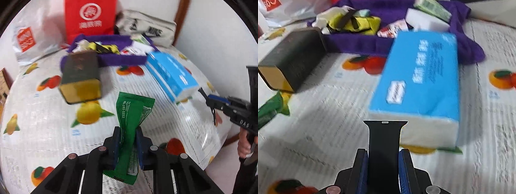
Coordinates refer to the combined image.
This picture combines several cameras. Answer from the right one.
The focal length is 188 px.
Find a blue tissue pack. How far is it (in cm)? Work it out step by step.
Location: (420, 85)
Edges: (376, 86), (459, 91)
Span in pixels = √((459 - 376)² + (91 - 86)²) = 83 px
True span ≈ 8.6 cm
Distance from the camera = focal length × true span / span in pixels = 188 × 8.6 / 83 = 19.5 cm
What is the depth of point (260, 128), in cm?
19.1
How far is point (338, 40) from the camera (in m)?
0.329
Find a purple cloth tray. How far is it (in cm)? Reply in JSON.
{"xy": [359, 44], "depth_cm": 32.1}
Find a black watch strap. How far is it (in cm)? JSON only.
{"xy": [384, 161], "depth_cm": 12.2}
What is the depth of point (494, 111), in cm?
21.5
